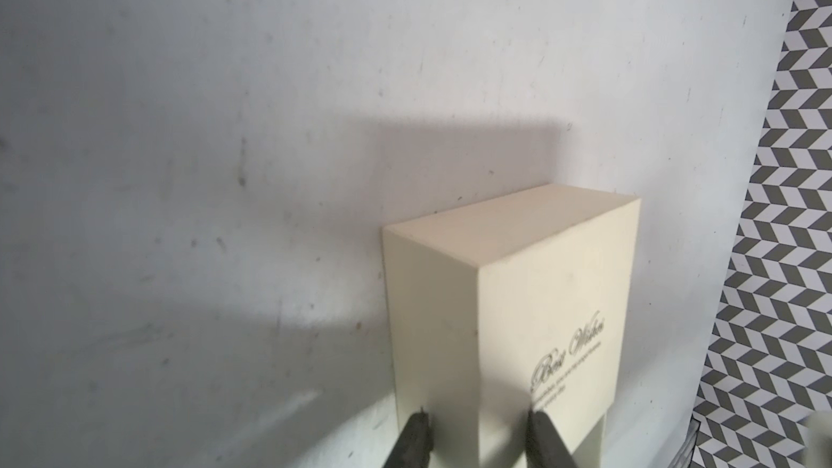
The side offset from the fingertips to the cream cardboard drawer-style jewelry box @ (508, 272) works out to 1.2 cm to the right.
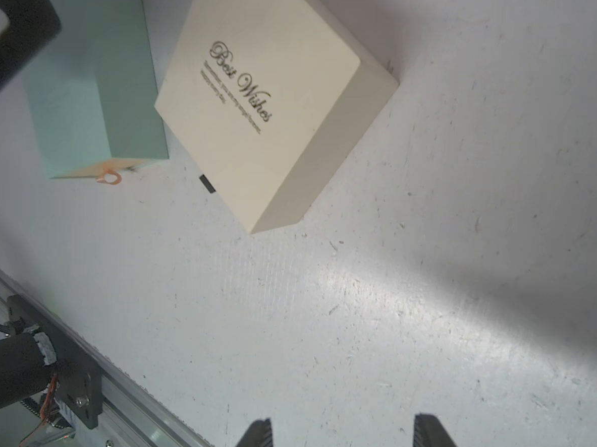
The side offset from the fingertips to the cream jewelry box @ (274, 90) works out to 1.6 cm to the left.
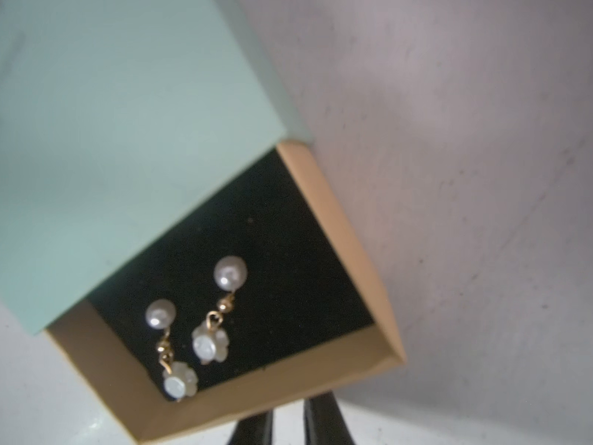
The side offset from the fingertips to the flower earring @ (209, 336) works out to 2.3 cm to the left.
